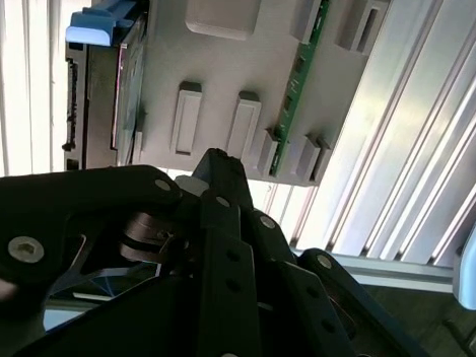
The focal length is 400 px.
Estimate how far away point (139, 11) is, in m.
0.23
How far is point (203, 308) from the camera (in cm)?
7.5
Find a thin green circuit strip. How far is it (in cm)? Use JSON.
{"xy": [306, 50], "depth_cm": 28.7}
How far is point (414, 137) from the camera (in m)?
0.35
